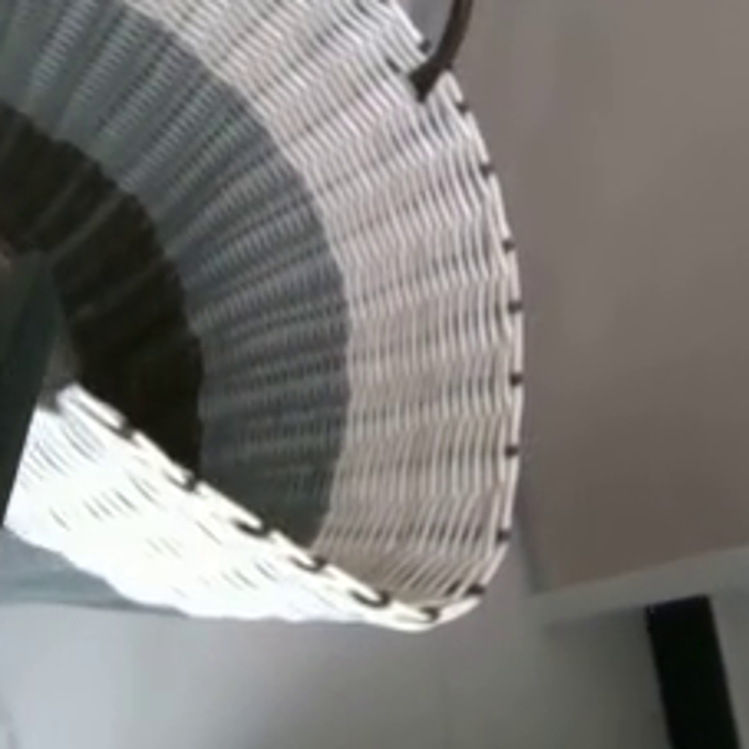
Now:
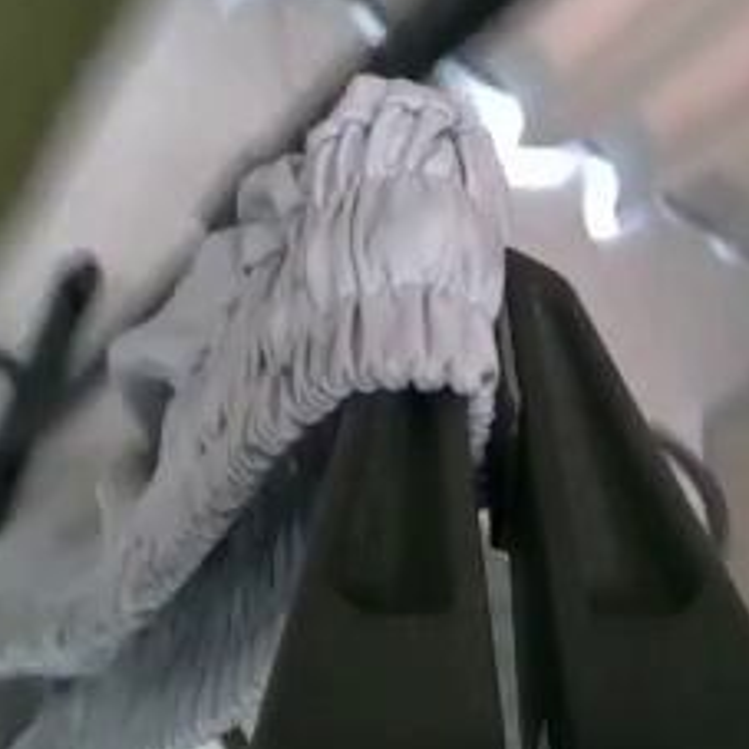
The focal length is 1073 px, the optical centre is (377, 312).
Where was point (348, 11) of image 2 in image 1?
out of view
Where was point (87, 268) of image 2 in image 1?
out of view
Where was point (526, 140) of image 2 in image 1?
out of view
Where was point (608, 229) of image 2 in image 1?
out of view
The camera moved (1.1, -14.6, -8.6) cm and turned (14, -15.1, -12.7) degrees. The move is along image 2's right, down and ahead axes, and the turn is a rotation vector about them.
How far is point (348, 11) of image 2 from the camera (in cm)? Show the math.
In image 1: out of view, so can't triangulate
Depth ≈ 136.9 cm
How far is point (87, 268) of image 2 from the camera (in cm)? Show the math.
In image 1: out of view, so can't triangulate
Depth ≈ 102.1 cm
